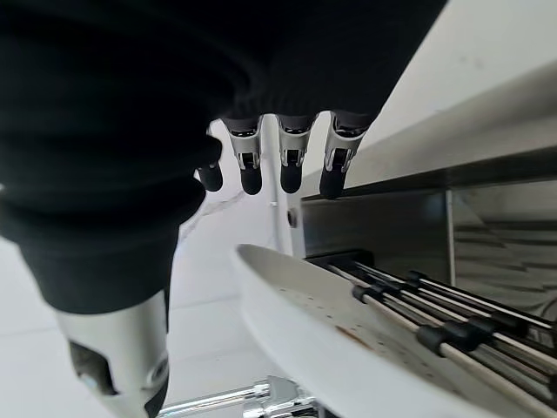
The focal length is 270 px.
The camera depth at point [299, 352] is 122 millimeters.
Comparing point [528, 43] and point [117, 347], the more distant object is point [528, 43].
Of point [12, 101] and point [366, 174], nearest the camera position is point [12, 101].
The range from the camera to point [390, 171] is 170 millimeters.
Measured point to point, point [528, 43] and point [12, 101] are 143 millimeters apart.
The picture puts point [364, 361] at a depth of 109 millimeters.
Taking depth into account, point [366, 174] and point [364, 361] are 135 millimeters apart.
